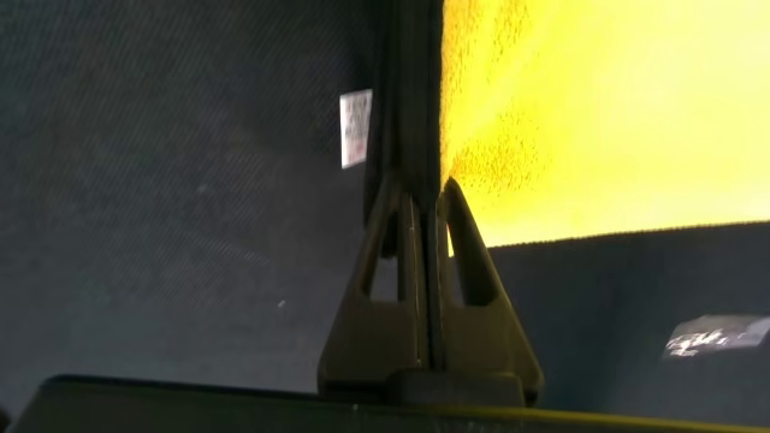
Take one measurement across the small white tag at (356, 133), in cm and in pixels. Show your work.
Actual size ≈ 2.8 cm
Edge pixels: (356, 92), (356, 164)
Apparent size = 164 − 92 = 72 px
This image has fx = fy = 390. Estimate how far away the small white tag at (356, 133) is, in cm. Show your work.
Depth = focal length × actual size ÷ apparent size = 390 × 2.8 ÷ 72 = 15.2 cm
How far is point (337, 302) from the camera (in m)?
0.194
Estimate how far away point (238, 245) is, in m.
0.172
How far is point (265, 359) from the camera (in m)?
0.212
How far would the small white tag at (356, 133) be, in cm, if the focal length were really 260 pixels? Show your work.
Depth = focal length × actual size ÷ apparent size = 260 × 2.8 ÷ 72 = 10.1 cm
